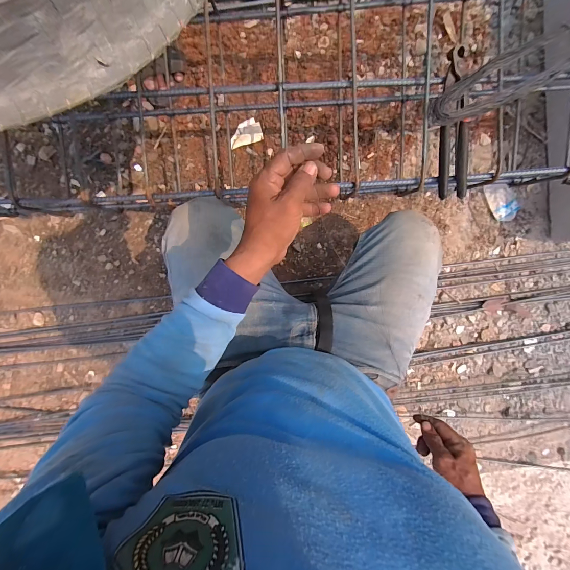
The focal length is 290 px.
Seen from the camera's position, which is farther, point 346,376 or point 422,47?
point 422,47

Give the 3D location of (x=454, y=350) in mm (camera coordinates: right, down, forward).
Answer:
(459, 177, 798)

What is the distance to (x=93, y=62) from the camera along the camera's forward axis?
6.41 inches

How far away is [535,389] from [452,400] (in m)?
0.230

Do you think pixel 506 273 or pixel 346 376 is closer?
pixel 346 376

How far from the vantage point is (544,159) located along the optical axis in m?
0.763

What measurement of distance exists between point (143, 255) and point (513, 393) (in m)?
1.064

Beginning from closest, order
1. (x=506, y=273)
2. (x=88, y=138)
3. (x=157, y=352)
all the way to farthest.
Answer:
(x=157, y=352) → (x=88, y=138) → (x=506, y=273)

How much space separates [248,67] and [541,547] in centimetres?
154.0

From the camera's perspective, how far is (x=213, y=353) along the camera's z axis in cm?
33.2

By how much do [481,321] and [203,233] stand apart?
29.59 inches

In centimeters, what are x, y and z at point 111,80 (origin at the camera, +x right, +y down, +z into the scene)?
(-10.0, -11.8, 17.0)

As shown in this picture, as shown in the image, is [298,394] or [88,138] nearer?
[298,394]

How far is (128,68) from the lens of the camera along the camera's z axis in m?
0.173

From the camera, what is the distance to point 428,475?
24.0 centimetres

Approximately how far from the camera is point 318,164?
33.3 cm

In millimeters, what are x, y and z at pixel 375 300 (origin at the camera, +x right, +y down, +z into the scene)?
(153, 26, 498)

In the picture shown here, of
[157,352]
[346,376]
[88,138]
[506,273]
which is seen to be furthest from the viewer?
[506,273]

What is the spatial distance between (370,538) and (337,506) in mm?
22

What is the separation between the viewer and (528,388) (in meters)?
0.814

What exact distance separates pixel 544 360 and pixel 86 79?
42.61 inches

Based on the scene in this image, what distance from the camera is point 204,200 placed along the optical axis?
21.14 inches

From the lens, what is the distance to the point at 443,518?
0.629 feet
